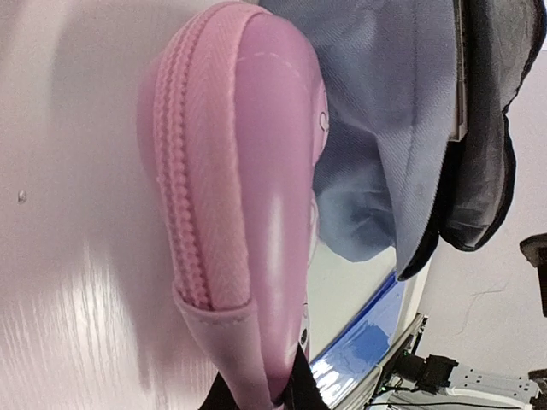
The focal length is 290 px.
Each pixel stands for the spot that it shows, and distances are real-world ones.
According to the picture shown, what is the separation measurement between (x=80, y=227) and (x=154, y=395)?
0.364 ft

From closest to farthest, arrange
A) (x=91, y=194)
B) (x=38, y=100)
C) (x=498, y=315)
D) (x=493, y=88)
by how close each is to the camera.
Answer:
(x=38, y=100)
(x=91, y=194)
(x=493, y=88)
(x=498, y=315)

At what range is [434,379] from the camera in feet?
1.47

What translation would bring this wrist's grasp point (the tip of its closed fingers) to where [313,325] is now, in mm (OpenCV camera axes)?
(43, 65, 157)

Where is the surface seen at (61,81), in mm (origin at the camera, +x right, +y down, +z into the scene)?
(-77, -44, 85)

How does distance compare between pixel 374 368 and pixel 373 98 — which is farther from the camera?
pixel 374 368

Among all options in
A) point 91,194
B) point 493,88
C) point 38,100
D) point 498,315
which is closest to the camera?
point 38,100

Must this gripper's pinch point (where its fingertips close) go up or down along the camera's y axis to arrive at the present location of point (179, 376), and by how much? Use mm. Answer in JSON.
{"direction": "down", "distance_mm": 55}

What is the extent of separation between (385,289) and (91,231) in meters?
0.37

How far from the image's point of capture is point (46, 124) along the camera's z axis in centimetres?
8.4

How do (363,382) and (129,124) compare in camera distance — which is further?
(363,382)

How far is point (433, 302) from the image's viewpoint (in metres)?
0.67

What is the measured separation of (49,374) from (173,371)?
0.238 feet

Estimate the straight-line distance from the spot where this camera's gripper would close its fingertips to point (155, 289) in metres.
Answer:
0.07

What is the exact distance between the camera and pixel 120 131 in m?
0.11

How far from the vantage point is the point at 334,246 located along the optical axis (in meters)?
0.23

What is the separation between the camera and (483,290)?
1.890 feet

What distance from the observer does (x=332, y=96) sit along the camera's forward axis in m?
0.12

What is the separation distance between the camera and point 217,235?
5.5 centimetres

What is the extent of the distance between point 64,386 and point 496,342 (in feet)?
2.87

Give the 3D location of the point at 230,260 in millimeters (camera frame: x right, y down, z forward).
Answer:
(-7, 12, 56)

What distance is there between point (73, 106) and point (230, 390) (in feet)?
0.36

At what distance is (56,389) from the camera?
9.4 centimetres

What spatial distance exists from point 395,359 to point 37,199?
0.68 metres

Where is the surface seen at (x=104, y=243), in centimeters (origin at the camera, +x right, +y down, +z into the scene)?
(-6.9, 1.9, 11.0)

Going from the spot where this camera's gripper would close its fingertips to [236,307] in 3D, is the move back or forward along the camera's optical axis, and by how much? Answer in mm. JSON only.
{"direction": "back", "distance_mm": 37}
